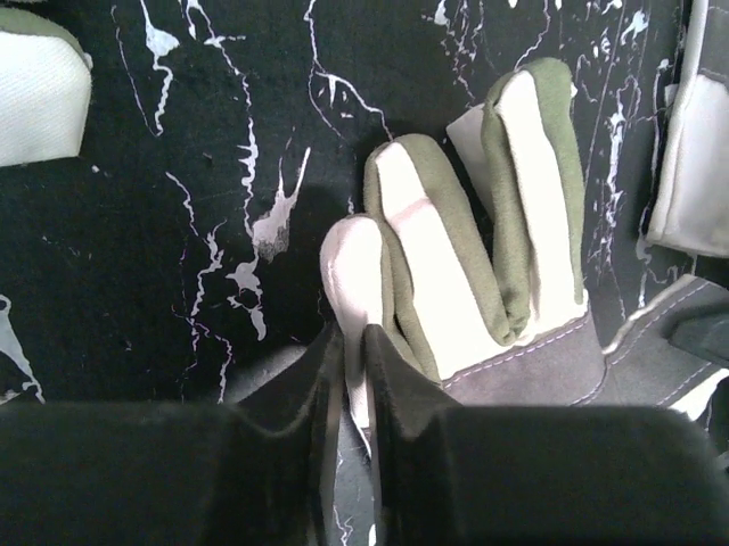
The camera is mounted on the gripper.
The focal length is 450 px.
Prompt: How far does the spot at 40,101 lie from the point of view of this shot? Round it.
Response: Looks like 10 centimeters.

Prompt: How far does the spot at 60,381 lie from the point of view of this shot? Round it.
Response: Looks like 12 centimeters.

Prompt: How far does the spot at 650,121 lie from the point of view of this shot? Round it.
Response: Looks like 23 centimeters.

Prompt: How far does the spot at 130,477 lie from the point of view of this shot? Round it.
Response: Looks like 3 centimeters.

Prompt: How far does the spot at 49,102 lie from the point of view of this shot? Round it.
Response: Looks like 10 centimeters.

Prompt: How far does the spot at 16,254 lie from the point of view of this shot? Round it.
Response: Looks like 11 centimeters.

